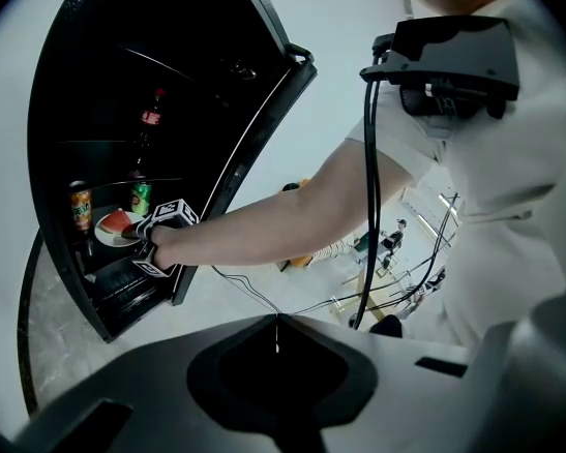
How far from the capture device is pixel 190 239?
238 millimetres

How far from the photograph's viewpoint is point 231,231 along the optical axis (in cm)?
22.7

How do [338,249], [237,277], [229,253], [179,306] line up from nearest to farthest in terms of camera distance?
1. [229,253]
2. [179,306]
3. [237,277]
4. [338,249]

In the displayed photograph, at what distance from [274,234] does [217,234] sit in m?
0.090

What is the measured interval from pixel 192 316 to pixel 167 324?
0.134 m

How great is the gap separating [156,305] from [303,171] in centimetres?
143.9

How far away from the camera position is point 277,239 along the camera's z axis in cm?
22.1

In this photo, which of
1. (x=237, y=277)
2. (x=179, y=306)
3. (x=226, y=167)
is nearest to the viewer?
(x=226, y=167)

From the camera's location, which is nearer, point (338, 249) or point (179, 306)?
point (179, 306)

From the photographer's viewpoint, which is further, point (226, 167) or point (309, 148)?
point (309, 148)

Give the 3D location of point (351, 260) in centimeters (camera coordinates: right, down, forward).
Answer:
(113.1, 54.4, 242.6)

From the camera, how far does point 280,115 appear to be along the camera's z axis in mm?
312

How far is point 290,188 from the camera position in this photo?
1.424m

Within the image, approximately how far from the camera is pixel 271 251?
0.228m

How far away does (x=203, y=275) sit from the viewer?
2.806 ft

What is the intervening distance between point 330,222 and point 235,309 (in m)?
0.862

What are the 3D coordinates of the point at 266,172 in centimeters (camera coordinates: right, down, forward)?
(-12.8, -42.7, 119.4)

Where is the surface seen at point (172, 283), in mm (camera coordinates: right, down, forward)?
(-470, 238, 550)

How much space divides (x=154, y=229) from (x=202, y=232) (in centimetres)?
12.5

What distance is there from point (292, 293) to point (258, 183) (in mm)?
958

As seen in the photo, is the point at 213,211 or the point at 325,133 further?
the point at 325,133

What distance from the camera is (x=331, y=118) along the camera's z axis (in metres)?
1.096

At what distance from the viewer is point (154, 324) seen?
49.0 cm
